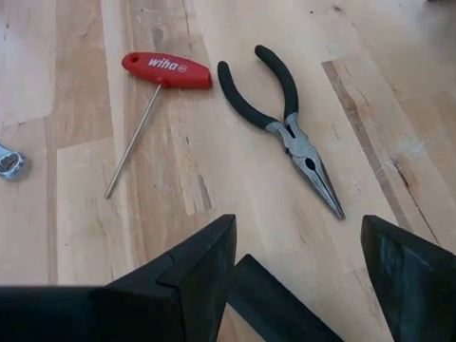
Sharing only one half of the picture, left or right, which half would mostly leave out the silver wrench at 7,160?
Right
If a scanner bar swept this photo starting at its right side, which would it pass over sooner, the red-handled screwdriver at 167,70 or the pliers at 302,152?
The pliers
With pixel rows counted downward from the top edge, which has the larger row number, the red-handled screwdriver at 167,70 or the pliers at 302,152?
The pliers
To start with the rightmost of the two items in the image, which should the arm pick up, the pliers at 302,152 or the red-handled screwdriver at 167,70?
The pliers
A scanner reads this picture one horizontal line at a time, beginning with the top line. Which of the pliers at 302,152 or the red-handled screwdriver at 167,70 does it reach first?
The red-handled screwdriver
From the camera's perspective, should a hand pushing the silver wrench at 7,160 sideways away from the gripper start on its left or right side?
Right
